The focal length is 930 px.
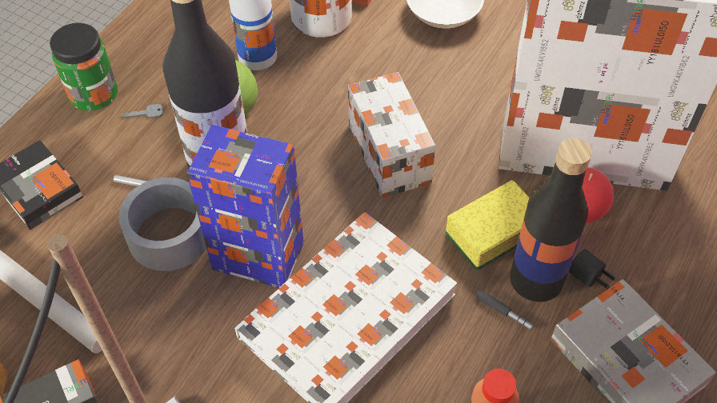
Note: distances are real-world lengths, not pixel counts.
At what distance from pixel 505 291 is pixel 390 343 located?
15.2 cm

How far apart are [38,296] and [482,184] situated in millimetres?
519

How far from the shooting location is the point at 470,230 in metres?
1.034

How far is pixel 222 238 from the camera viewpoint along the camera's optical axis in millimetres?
982

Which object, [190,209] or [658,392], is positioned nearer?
[658,392]

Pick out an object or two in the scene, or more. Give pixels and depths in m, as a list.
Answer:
- box (390, 134): 1.062 m
- jar (83, 66): 1.114 m
- bottle (552, 226): 0.907 m
- book (346, 313): 0.987 m

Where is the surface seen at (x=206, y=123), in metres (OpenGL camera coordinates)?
(-0.163, 0.083, -0.998)

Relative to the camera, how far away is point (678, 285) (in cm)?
103.4

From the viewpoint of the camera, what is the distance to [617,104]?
1.000 m

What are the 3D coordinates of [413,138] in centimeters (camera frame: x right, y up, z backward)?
(6.2, 7.1, -105.9)

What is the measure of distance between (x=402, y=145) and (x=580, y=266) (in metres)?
0.237

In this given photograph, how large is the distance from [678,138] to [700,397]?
0.280 meters

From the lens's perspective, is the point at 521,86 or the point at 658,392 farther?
the point at 521,86

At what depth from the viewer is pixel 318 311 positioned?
98.8cm

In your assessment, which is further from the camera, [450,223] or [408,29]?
[408,29]

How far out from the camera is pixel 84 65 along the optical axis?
1.114m

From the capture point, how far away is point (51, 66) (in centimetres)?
205.0

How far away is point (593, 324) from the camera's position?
967mm
